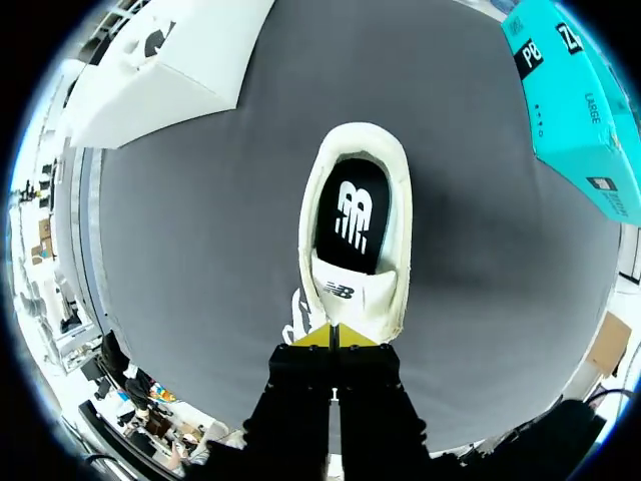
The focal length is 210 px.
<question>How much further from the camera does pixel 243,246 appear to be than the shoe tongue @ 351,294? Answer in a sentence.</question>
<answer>Taking the shoe tongue @ 351,294 as the reference, pixel 243,246 is farther away by 10.9 cm.</answer>
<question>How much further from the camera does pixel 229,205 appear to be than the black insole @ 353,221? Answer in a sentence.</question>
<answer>Taking the black insole @ 353,221 as the reference, pixel 229,205 is farther away by 4.8 cm.</answer>
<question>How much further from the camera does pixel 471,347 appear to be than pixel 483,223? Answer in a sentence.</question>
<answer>Taking pixel 483,223 as the reference, pixel 471,347 is farther away by 3.3 cm.</answer>
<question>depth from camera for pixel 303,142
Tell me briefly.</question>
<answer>The scene depth at pixel 303,142 is 20.2 cm.</answer>
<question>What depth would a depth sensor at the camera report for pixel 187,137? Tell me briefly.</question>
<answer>The camera is separated from pixel 187,137 by 21.1 cm.</answer>
